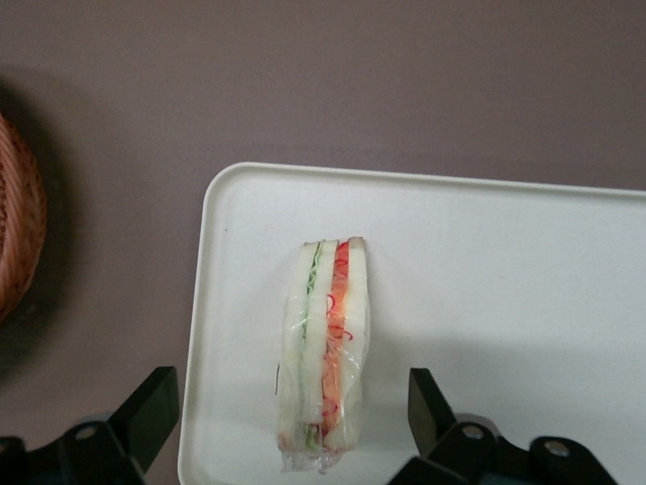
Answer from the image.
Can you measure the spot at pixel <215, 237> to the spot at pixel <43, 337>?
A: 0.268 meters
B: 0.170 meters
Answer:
B
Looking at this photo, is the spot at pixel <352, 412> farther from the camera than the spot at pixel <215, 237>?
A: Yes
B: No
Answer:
B
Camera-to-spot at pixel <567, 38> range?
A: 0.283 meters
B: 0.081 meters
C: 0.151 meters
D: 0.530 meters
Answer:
A
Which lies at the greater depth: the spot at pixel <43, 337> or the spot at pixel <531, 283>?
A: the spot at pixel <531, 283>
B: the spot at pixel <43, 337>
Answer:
B
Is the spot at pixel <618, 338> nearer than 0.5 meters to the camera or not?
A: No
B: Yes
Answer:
B
